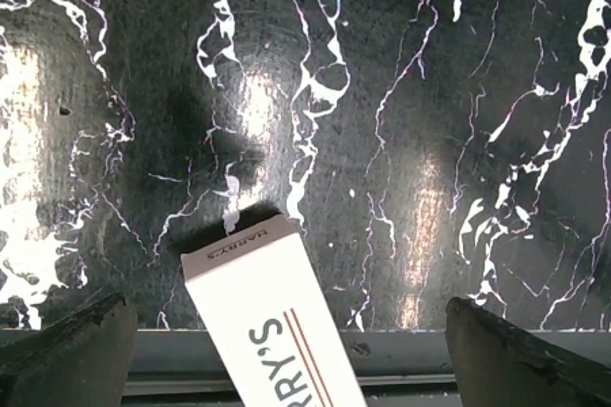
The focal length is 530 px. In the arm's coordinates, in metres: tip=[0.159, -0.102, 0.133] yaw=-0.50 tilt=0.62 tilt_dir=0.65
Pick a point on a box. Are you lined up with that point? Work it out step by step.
Box: at (251, 282)
Going straight down, the gripper lands at: (226, 205)
Gap right in the picture ≈ 0.006 m
Gap up in the picture ≈ -0.030 m
Picture right, in the arm's axes = (cos(yaw), sin(yaw)) = (cos(-0.50), sin(-0.50)) = (0.878, -0.479)
Picture up, in the arm's axes = (-sin(yaw), cos(yaw)) = (0.479, 0.878)
Move = gap right × picture right + gap up × picture up = 0.006 × (0.878, -0.479) + (-0.030) × (0.479, 0.878) = (-0.009, -0.029) m
Goal = tip + move = (0.159, -0.102) + (-0.009, -0.029) = (0.150, -0.131) m
Distance to move = √((-0.009)² + (-0.029)²) = 0.030 m
Lined up (within 0.02 m)? 0.030 ≥ 0.02, so no
